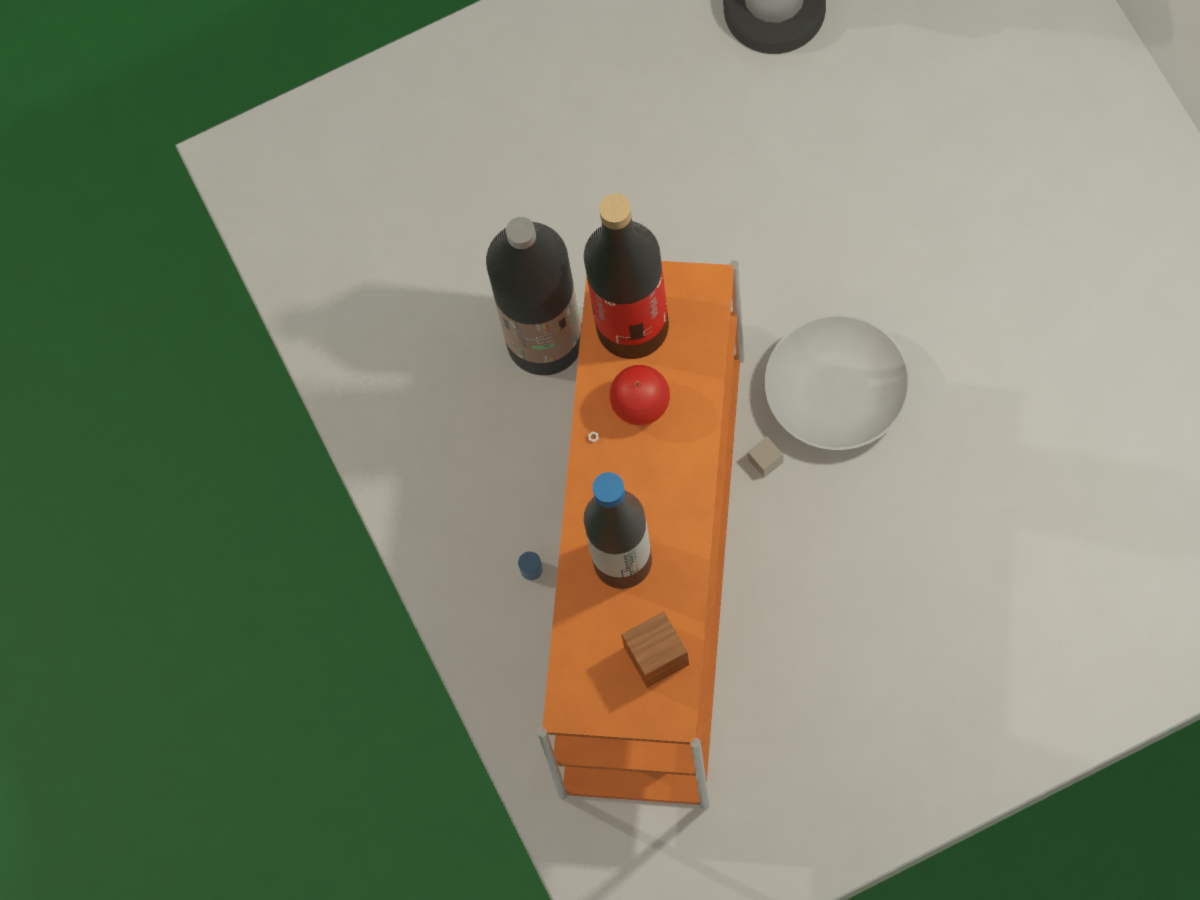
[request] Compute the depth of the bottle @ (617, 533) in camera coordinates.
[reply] It's about 3.0 m away.
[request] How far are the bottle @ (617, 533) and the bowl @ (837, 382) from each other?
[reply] ~0.6 m
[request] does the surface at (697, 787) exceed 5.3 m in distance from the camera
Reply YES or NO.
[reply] NO
